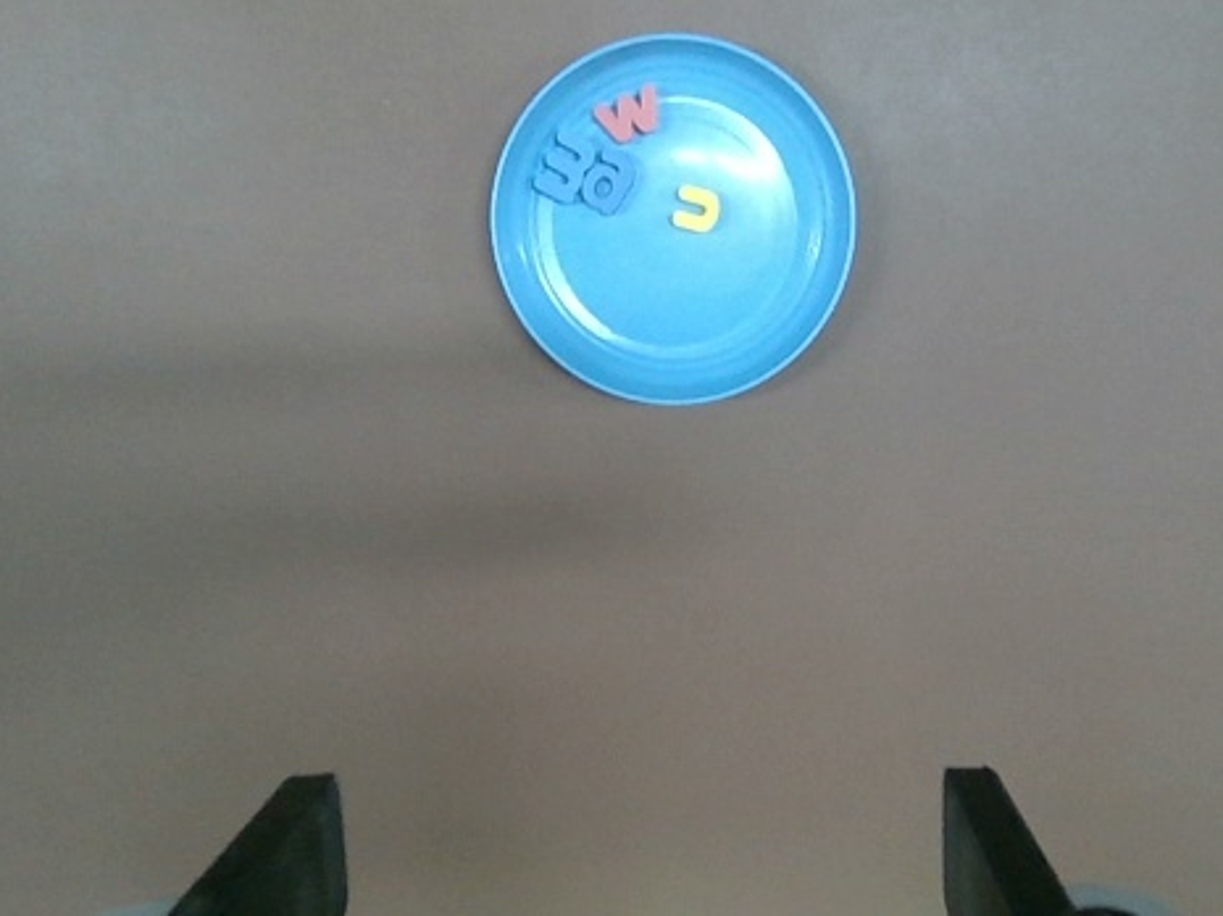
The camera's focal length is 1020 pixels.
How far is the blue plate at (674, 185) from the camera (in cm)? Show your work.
True span ≈ 19.7 cm
Edges: (673, 35), (673, 404)
Apparent span = 404 - 35 = 369 px
Depth = focal length × true span / apparent span = 1020 × 19.7 / 369 = 54.5 cm
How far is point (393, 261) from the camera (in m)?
0.579
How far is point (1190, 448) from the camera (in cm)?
59.8
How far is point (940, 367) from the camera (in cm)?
58.8
